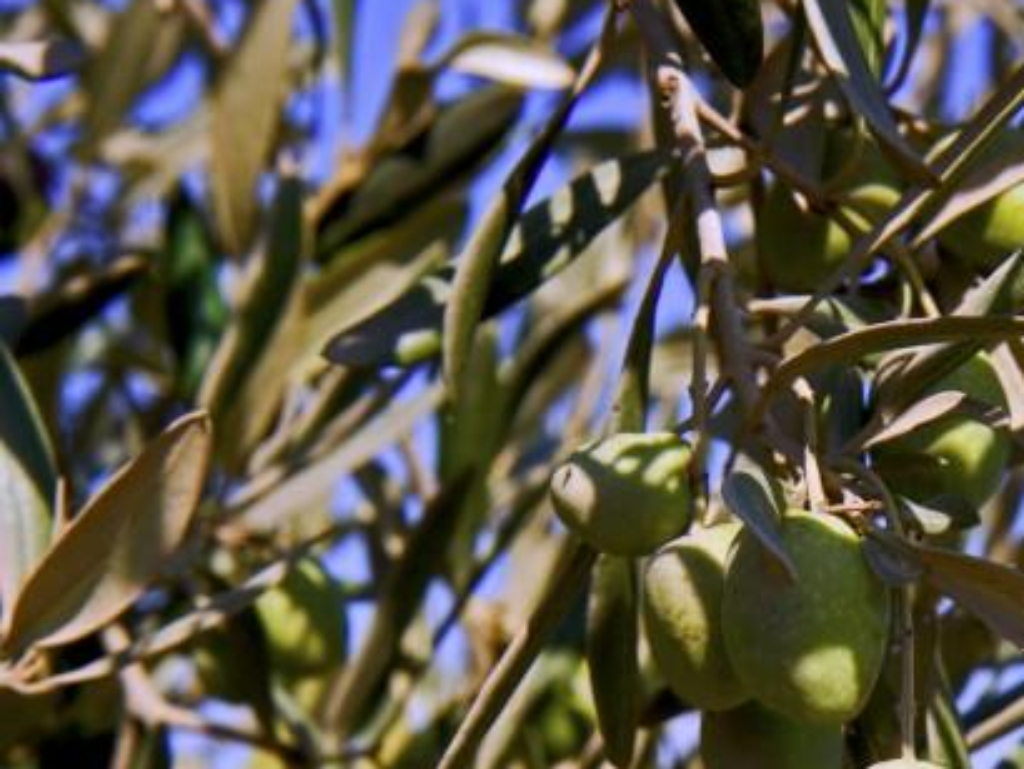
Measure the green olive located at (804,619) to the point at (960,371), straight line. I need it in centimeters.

6.2

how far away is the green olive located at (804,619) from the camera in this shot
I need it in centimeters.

34.3

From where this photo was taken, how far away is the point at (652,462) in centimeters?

37.2

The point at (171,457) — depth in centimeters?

43.1

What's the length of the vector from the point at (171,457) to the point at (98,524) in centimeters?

1.5

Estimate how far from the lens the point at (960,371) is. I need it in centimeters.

39.2

